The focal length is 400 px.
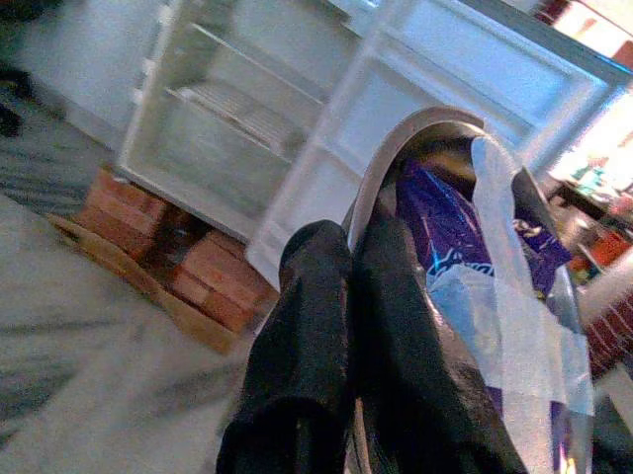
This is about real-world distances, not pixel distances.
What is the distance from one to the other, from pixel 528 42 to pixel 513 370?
729 millimetres

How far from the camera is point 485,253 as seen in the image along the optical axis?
0.421 ft

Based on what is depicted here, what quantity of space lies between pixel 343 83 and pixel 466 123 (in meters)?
0.641

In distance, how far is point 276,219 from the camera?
90.1 centimetres

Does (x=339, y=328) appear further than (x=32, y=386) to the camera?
No

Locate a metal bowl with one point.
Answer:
(397, 159)

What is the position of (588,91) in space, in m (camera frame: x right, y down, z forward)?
(0.443, -0.226, 0.644)

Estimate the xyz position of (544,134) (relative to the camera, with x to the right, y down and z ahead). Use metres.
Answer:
(0.382, -0.160, 0.663)

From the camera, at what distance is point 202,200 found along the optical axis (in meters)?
1.132

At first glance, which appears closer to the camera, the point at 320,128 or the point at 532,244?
the point at 532,244

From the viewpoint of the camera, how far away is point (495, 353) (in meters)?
0.109

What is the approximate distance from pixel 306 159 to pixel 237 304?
0.432 m

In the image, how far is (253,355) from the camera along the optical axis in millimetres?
64

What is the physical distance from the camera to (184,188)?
1132 mm

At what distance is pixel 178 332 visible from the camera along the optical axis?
1.043m

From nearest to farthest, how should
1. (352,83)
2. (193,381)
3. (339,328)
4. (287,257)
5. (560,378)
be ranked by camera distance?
(339,328), (287,257), (560,378), (352,83), (193,381)

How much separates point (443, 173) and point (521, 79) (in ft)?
2.173

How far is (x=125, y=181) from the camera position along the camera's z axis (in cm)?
105.3
